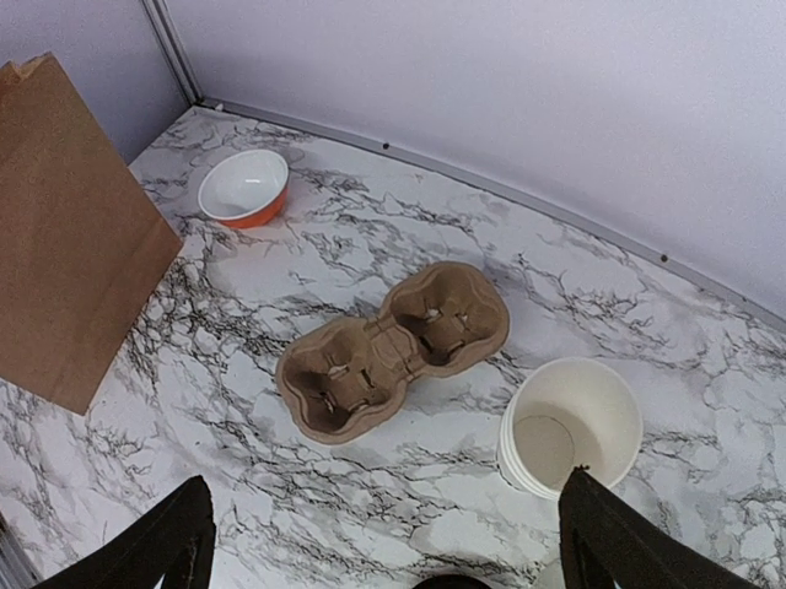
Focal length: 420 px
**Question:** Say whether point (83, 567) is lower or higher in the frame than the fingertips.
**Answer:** lower

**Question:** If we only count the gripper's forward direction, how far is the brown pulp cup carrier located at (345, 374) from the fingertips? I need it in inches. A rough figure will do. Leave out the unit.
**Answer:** 10

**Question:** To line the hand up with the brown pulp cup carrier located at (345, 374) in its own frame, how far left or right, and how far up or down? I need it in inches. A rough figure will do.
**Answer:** left by 1, down by 6

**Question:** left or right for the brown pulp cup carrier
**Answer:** left

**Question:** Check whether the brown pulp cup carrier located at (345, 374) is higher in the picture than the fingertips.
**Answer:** yes

